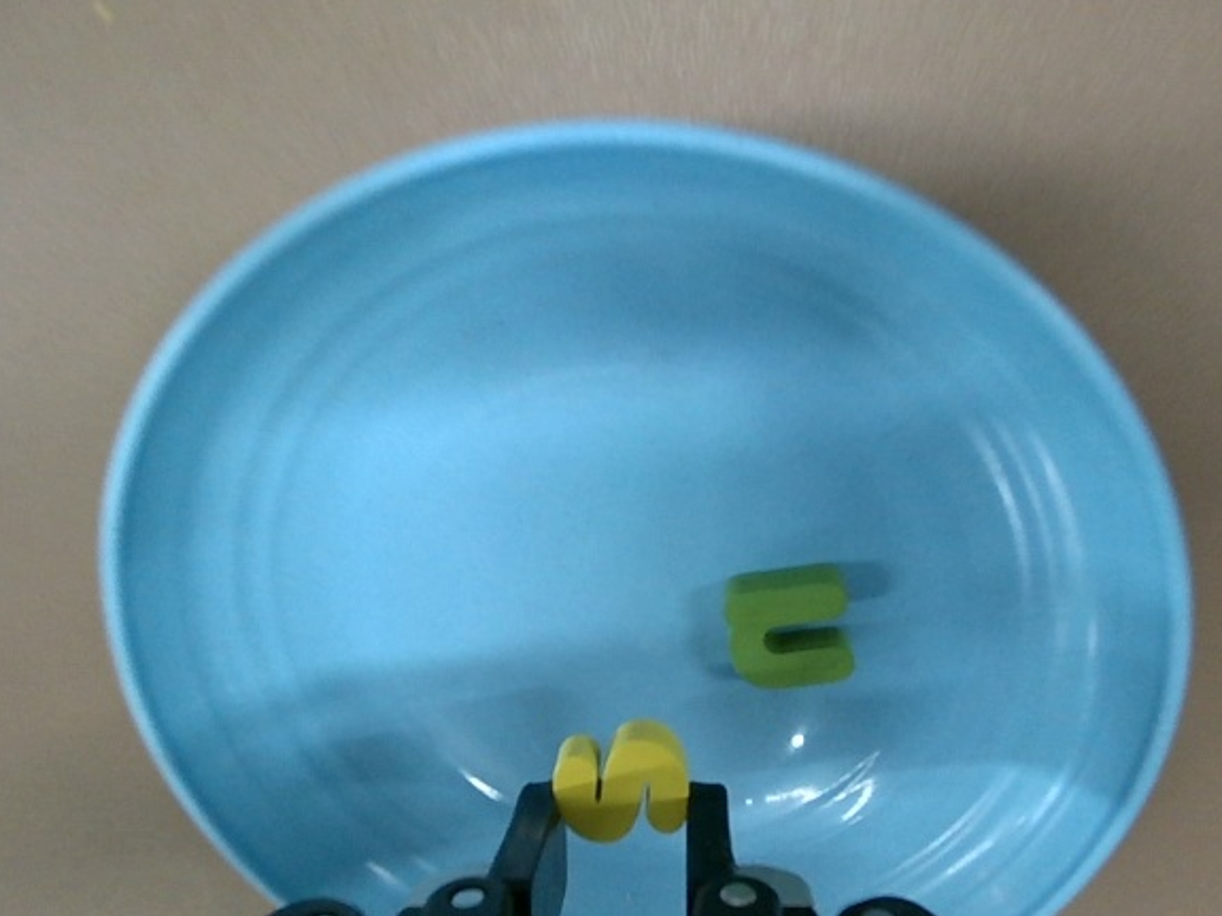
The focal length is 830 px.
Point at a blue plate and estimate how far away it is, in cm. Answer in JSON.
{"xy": [457, 451], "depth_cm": 15.6}
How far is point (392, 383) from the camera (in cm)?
15.0
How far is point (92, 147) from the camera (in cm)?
14.2
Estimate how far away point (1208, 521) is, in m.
0.16
